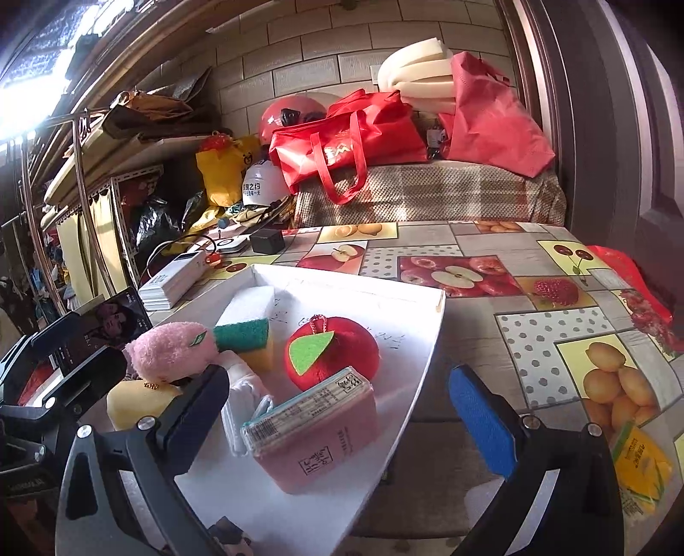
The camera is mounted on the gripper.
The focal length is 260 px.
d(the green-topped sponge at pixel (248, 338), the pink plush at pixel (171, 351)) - 7.1 cm
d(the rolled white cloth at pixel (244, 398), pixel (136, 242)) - 105.0 cm
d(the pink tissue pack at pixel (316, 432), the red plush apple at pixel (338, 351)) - 5.7 cm
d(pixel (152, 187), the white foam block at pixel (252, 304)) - 106.0 cm
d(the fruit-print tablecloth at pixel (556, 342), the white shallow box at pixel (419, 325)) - 14.7 cm
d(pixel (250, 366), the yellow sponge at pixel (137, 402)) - 10.1 cm
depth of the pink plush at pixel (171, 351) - 15.6 cm
